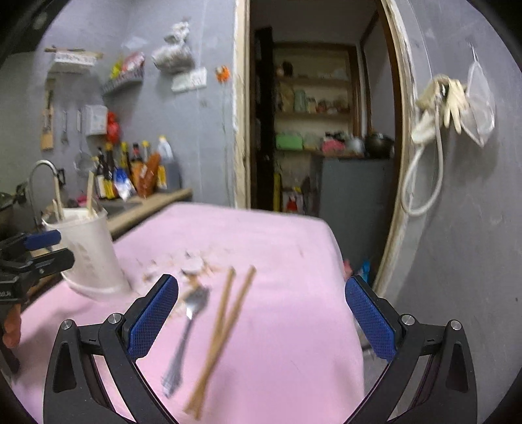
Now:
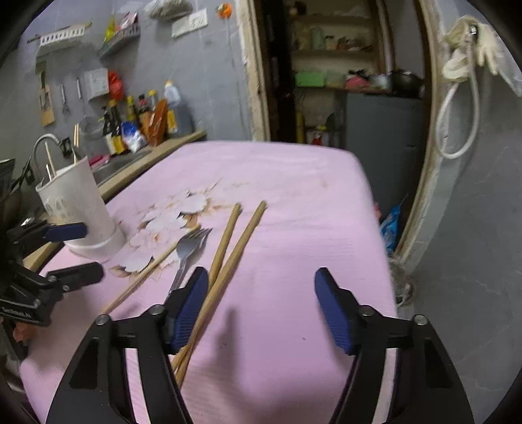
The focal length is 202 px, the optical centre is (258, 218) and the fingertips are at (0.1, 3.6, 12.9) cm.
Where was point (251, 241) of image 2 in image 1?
[246, 301]
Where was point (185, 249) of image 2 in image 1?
[191, 303]
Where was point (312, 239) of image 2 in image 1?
[294, 300]
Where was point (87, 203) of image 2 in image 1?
[102, 252]
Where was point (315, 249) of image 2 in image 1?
[297, 310]
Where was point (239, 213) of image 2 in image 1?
[233, 276]
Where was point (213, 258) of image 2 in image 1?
[216, 311]
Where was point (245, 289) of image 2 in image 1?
[244, 339]
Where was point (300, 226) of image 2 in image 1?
[284, 290]
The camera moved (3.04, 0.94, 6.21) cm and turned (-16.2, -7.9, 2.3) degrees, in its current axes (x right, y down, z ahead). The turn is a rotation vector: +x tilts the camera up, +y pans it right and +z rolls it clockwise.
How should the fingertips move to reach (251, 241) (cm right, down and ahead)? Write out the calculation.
Match in image 1: (246, 301)
Lens distortion: small
With the camera's turn undone = (246, 301) rotated by (16.2, 7.9, -2.3) degrees = (276, 240)
Disparity in x = 276 − 251 = 25 px
Pixels from centre = 276 − 258 = 18 px
Depth = (focal length × move right − pixels from centre × move ahead) / disparity = (202 × 3.04 − 18 × 6.21) / 25 = (614.08 − 111.78) / 25 = 502.3 / 25 = 20.1 cm
Right of the camera = (x − centre x) × depth / focal length = (251 − 258) × 20.1 / 202 = -0.7 cm
Down from the camera = (y − centre y) × depth / focal length = (241 − 218) × 20.1 / 202 = 2.3 cm
From the fingertips = (right, down, depth) − fingertips = (-0.7, 2.3, 20.1) − (0.1, 3.6, 12.9) = (-0.8, -1.3, 7.2) cm
If I closed now, would that point be between the fingertips? no
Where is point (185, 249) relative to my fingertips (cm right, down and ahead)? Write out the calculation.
Match in image 1: (191, 303)
Lens distortion: significant, but it mostly cancels in the depth
With the camera's turn undone = (191, 303) rotated by (16.2, 7.9, -2.3) degrees = (227, 242)
Disparity in x = 227 − 185 = 42 px
Pixels from centre = 227 − 258 = -31 px
Depth = (focal length × move right − pixels from centre × move ahead) / disparity = (202 × 3.04 − (-31) × 6.21) / 42 = (614.08 − (-192.51)) / 42 = 806.59 / 42 = 19.2 cm
Right of the camera ≈ -7.4 cm
Down from the camera ≈ 3.2 cm
From the fingertips = (right, down, depth) − fingertips = (-7.4, 3.2, 19.2) − (0.1, 3.6, 12.9) = (-7.5, -0.4, 6.3) cm
If I closed now, would that point be between the fingertips? no
